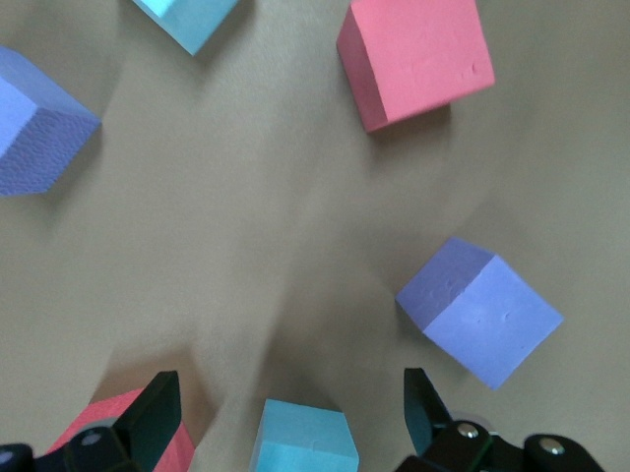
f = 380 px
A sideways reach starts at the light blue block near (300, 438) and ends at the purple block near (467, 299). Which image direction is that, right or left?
right
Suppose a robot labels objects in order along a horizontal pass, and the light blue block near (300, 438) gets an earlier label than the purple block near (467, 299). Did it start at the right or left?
left
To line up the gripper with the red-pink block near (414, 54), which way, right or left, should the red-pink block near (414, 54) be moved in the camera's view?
left
